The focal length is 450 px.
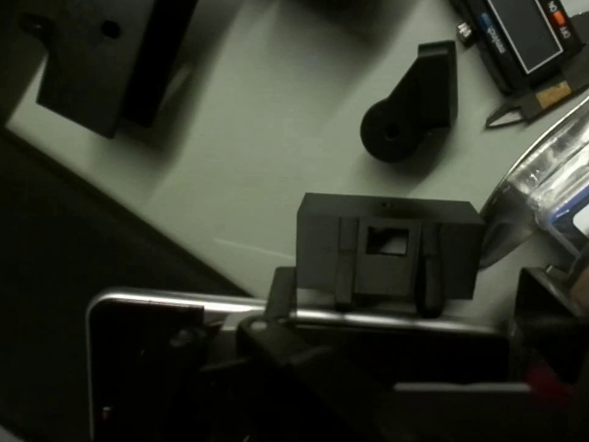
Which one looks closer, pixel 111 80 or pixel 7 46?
pixel 111 80

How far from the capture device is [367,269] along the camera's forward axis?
6.16 inches

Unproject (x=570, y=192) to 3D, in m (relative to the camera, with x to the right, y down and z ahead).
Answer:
(0.109, -0.011, 0.171)

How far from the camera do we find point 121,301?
0.208m

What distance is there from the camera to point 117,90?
17.6cm

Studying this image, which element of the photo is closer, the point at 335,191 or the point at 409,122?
the point at 409,122

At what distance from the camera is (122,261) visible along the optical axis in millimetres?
217

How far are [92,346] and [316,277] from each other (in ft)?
0.401

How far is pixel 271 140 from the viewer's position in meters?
0.209

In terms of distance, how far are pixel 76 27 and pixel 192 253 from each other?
111 millimetres

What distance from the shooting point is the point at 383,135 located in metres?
0.172

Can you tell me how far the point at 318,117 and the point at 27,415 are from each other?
0.214 m

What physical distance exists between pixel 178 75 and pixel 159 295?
0.327 feet

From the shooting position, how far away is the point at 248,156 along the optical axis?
0.214 m

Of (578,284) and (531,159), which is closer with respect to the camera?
(578,284)

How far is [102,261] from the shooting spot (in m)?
0.216

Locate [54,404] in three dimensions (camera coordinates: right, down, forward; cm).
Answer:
(-12.3, 9.5, 24.0)

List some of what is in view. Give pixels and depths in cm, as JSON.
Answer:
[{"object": "pale floor", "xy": [248, 153], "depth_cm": 21.3}, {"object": "black bracket", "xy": [418, 101], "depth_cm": 16.1}, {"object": "black block", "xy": [387, 276], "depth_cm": 15.7}]
